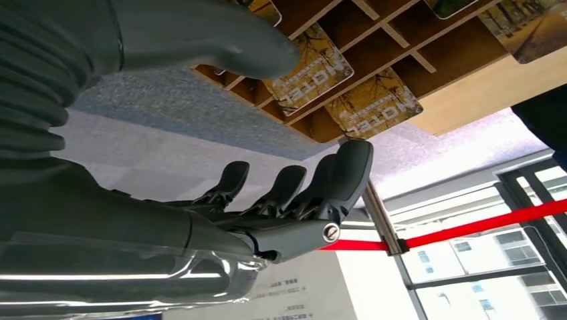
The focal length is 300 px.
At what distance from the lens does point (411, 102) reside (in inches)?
8.96

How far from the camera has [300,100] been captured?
0.722 feet

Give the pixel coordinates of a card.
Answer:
(308,71)
